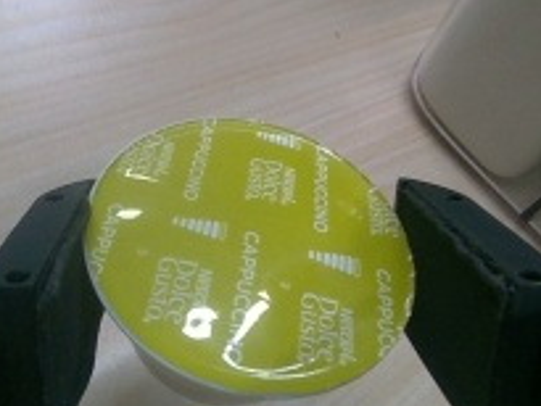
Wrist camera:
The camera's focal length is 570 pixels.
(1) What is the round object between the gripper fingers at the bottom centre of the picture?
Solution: A coffee capsule
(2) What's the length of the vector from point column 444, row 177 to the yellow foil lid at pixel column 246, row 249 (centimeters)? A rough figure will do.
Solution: 15
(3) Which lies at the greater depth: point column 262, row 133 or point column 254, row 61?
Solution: point column 254, row 61
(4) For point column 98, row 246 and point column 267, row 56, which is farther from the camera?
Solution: point column 267, row 56
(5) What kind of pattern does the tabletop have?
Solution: Light wood grain
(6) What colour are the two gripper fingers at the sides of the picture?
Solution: The gripper fingers are black.
